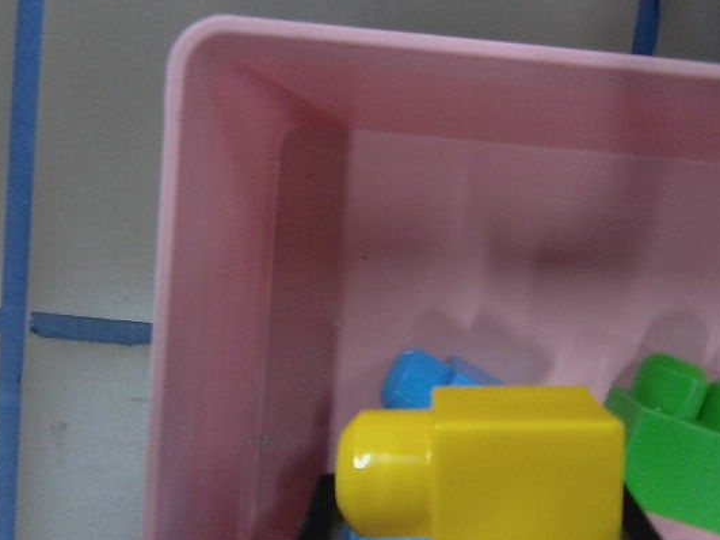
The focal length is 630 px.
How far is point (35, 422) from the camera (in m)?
0.253
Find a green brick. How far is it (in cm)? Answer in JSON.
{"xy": [696, 448], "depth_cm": 23.4}
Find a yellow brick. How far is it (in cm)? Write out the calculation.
Pixel: (492, 489)
Opposite edges: (335, 491), (623, 491)
Size in pixels = 623 − 335 = 288 px
True size ≈ 6.2 cm
Depth = focal length × true size / size in pixels = 630 × 6.2 / 288 = 13.6 cm
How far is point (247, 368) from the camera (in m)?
0.236
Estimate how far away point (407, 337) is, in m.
0.255
